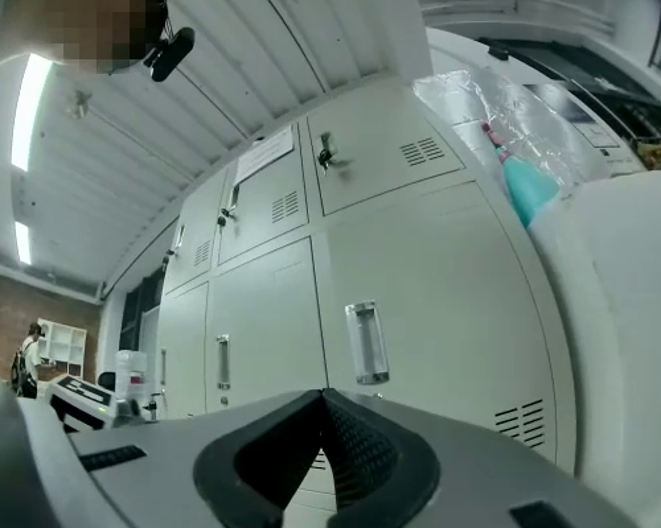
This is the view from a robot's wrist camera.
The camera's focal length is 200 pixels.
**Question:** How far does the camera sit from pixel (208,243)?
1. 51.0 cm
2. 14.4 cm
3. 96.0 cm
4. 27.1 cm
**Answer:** 1.

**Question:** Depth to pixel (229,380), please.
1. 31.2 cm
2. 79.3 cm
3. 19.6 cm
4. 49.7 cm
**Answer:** 1.

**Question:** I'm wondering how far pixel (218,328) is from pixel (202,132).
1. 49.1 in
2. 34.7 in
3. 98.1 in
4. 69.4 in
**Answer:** 4.

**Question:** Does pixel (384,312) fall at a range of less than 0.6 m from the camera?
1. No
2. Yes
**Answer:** 2.

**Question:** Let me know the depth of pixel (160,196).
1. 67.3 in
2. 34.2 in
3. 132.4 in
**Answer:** 1.

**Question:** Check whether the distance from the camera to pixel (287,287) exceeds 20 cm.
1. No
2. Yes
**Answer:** 2.

